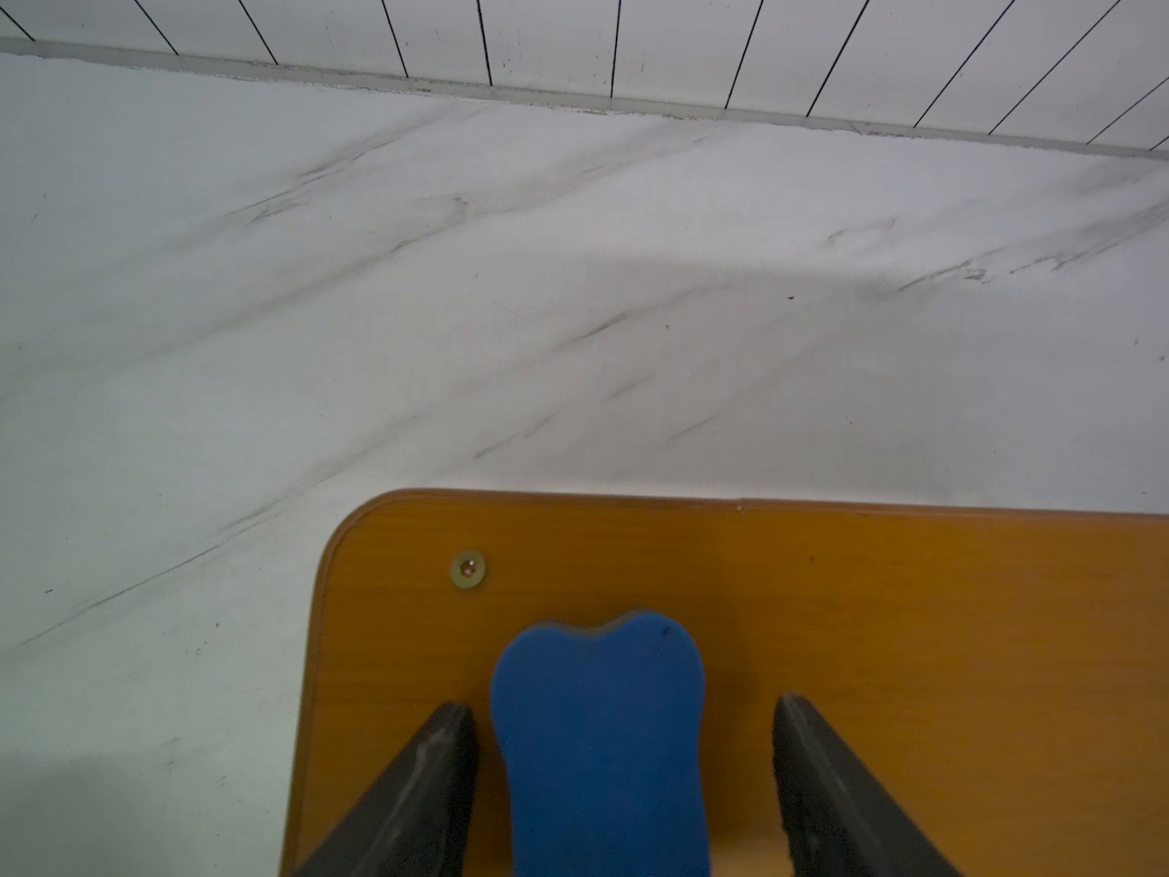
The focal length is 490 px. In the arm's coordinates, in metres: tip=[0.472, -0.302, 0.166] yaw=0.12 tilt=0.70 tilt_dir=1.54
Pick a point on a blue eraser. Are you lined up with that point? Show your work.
Blue eraser: at (597, 668)
Spot straight below the gripper: (610, 719)
Offset right in the picture ≈ -0.004 m
Offset up in the picture ≈ 0.012 m
Picture right, in the arm's axes = (cos(yaw), sin(yaw)) = (cos(0.12), sin(0.12)) = (0.993, 0.120)
Picture up, in the arm's axes = (-sin(yaw), cos(yaw)) = (-0.120, 0.993)
Move = offset right × picture right + offset up × picture up = -0.004 × (0.993, 0.120) + 0.012 × (-0.120, 0.993) = (-0.005, 0.011) m
Goal = tip + move = (0.472, -0.302) + (-0.005, 0.011) = (0.467, -0.291) m
Distance to move = √((-0.005)² + 0.011²) = 0.012 m
Lined up (within 0.02 m)? 0.012 < 0.02, so yes
